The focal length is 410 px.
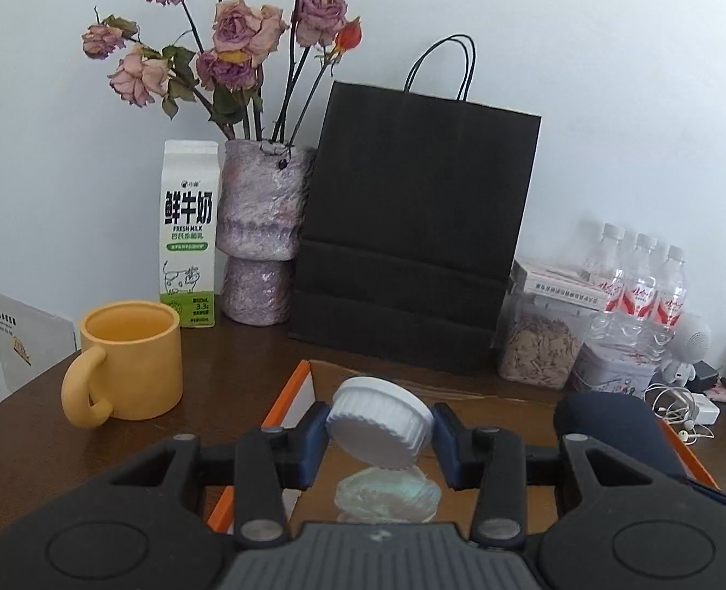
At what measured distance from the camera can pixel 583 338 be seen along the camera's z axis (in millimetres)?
460

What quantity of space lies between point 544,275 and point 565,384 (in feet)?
0.583

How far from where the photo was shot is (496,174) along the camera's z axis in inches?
16.91

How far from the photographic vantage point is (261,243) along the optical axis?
48.5 cm

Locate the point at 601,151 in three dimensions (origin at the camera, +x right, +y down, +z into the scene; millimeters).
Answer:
(347, -217, 494)

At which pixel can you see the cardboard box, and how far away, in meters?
[297, 390], 0.277 meters

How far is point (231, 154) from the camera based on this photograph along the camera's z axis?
1.524ft

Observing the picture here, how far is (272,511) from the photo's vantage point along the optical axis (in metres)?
0.064

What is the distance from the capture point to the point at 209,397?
359 mm

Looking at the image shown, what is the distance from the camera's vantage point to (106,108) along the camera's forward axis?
1.946ft

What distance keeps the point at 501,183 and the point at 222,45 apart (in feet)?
1.120

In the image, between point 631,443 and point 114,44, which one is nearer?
point 631,443

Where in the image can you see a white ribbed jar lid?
(379, 422)

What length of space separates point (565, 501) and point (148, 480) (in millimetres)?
98

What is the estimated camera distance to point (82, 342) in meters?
0.275

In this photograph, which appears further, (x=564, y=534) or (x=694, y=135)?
(x=694, y=135)

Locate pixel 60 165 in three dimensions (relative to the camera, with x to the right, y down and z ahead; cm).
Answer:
(-63.4, -27.6, 63.9)

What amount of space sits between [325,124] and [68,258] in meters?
0.638
